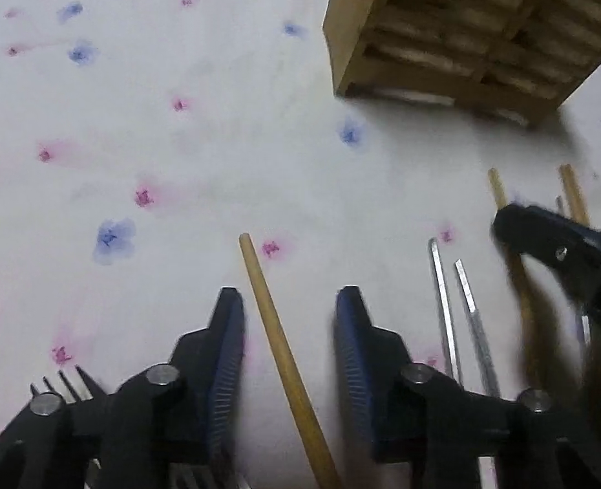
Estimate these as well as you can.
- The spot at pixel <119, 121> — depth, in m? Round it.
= 0.15
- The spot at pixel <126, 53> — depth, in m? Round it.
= 0.16
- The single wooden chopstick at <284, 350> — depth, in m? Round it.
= 0.14
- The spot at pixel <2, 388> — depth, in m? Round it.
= 0.10
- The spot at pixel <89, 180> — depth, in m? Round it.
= 0.14
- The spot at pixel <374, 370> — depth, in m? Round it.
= 0.09
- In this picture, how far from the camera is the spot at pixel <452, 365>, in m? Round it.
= 0.15
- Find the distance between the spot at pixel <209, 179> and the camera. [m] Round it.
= 0.15
